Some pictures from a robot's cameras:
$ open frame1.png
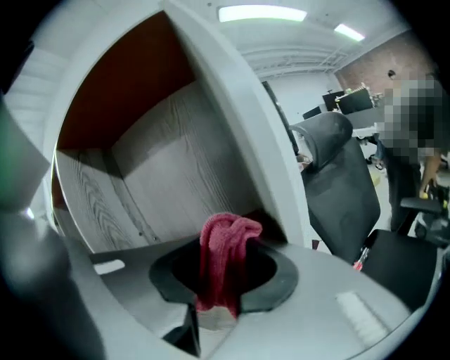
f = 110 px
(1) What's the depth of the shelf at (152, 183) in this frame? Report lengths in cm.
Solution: The depth is 18.9 centimeters.
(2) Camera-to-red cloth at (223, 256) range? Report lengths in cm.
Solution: About 8.1 centimeters.
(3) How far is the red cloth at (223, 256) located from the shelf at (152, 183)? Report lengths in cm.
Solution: Approximately 18.9 centimeters.
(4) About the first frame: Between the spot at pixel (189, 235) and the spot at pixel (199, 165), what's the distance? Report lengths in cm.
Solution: It's about 15.3 centimeters.
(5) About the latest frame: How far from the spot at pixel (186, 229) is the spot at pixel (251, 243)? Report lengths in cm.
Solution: Around 16.8 centimeters, point to point.
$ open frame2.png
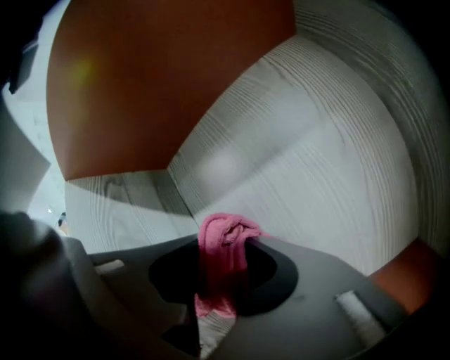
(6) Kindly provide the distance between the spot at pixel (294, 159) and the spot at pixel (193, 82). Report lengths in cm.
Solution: The distance is about 10.4 centimeters.
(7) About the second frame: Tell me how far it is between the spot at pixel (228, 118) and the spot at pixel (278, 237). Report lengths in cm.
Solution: Looks like 12.5 centimeters.
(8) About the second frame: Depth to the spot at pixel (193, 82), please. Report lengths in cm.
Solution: Estimated at 6.9 centimeters.
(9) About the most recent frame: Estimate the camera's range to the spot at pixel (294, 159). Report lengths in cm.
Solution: Estimated at 7.5 centimeters.
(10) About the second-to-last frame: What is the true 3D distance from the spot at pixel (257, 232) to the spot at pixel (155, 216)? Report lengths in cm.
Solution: Around 21.8 centimeters.
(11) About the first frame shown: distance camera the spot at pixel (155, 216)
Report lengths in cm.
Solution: 20.3 centimeters, roughly.
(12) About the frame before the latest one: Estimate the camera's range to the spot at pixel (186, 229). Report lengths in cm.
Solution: Estimated at 20.8 centimeters.
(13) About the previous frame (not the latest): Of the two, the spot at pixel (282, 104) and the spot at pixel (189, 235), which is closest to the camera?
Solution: Going with the spot at pixel (189, 235).
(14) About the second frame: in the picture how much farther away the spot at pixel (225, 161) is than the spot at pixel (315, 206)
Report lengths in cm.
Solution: Something like 3.4 centimeters.
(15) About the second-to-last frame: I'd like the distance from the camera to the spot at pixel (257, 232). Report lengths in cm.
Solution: I'd say 8.9 centimeters.
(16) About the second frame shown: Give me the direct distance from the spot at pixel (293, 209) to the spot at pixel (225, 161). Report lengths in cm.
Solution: Roughly 7.6 centimeters.
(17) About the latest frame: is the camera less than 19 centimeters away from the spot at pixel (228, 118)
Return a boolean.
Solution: true
